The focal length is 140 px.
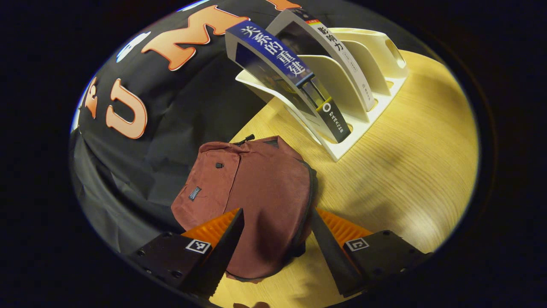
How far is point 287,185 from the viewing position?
0.188 m

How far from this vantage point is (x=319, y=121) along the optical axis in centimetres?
18.4

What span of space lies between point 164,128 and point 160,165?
8.88 inches

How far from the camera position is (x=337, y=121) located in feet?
0.585

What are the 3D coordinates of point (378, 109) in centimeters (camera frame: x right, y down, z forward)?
(19.4, -9.7, 17.7)

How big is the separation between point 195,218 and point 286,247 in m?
0.261

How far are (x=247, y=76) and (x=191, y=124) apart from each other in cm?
35.0

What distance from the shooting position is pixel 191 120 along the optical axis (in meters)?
0.477

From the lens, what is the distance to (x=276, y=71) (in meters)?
0.129

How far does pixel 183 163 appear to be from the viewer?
0.575 meters

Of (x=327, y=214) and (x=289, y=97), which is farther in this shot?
(x=289, y=97)

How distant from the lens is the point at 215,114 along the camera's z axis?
506 millimetres

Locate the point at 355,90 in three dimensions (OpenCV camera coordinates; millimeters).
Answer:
(112, -100, 138)

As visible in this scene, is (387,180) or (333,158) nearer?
(387,180)

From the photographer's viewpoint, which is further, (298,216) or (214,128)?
(214,128)

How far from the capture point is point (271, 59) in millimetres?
110

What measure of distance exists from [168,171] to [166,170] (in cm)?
1.5

